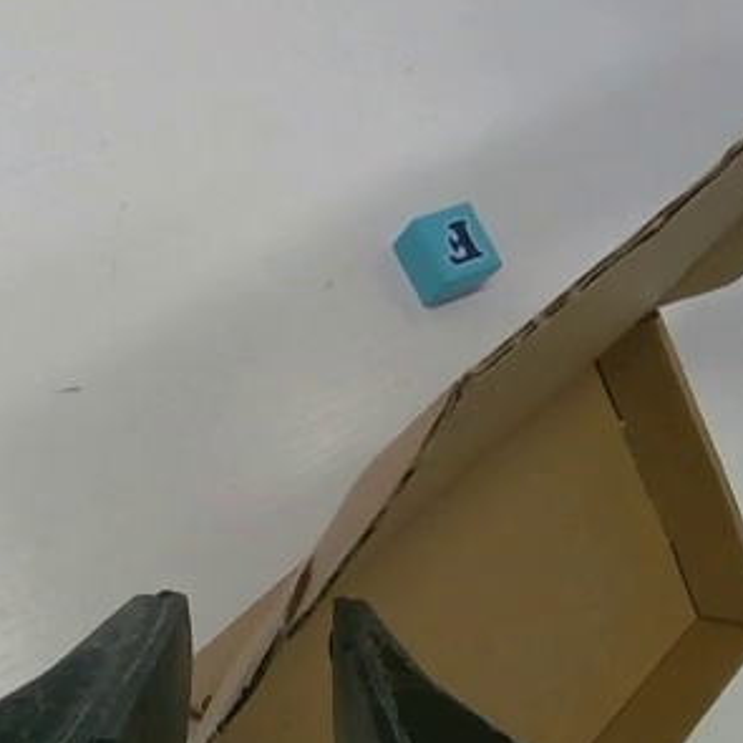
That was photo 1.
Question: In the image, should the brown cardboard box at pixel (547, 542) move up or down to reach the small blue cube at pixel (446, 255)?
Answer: up

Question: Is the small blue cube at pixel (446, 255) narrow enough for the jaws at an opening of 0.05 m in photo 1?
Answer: Yes

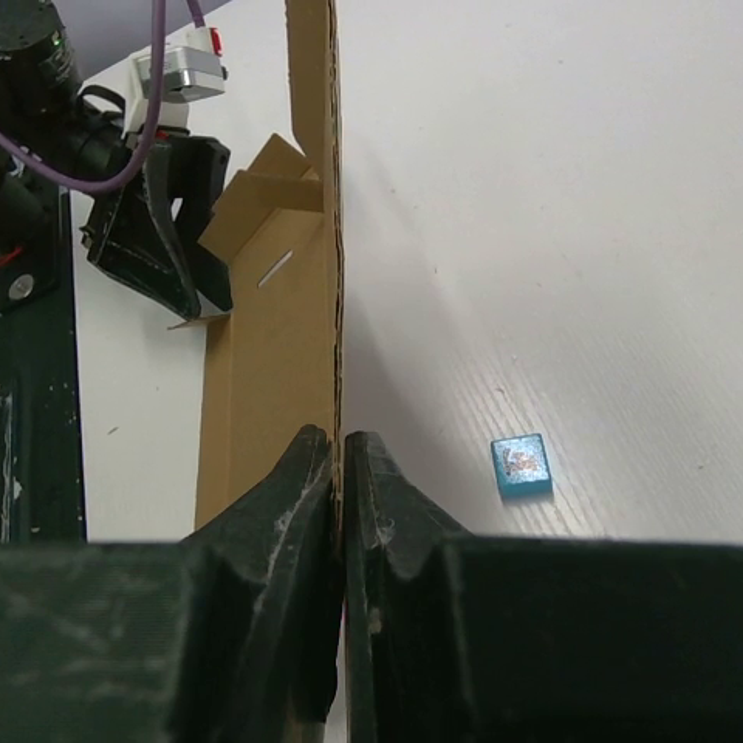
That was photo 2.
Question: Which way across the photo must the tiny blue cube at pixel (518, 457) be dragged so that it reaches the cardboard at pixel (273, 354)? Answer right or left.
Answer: left

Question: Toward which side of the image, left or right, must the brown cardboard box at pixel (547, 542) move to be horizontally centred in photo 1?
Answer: left

